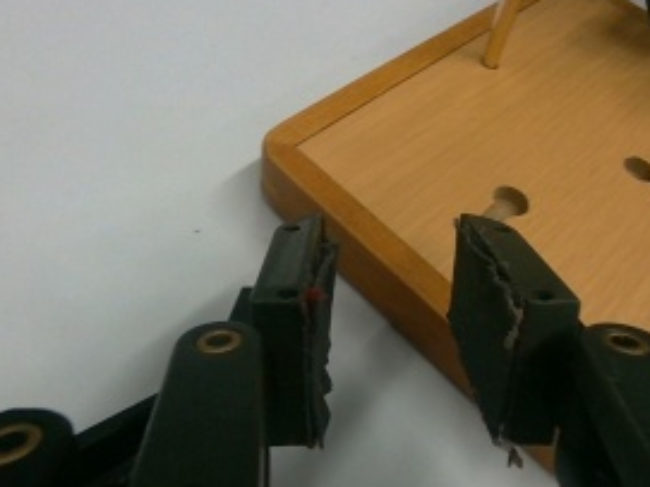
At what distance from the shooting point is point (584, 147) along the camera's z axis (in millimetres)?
152

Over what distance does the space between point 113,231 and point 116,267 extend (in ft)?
0.037

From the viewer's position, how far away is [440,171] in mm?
140

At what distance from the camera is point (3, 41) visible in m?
0.177

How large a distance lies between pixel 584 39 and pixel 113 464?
0.196 m

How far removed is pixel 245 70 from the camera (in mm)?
183

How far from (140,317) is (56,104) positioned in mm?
81

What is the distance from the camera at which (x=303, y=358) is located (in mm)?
75

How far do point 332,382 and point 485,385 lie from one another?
0.052 m

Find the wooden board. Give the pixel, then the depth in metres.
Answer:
(600, 181), 0.145 metres

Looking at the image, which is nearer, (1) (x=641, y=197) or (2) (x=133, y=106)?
(1) (x=641, y=197)

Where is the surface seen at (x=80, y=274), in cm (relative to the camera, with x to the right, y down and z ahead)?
(-6.2, 0.8, 13.4)

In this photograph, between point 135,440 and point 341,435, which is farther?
point 341,435

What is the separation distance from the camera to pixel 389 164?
0.457ft

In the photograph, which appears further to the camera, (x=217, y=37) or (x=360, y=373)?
(x=217, y=37)

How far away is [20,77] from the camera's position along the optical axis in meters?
0.168

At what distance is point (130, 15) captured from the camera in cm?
19.2

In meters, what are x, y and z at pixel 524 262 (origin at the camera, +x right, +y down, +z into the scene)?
(0.031, 0.003, 0.080)
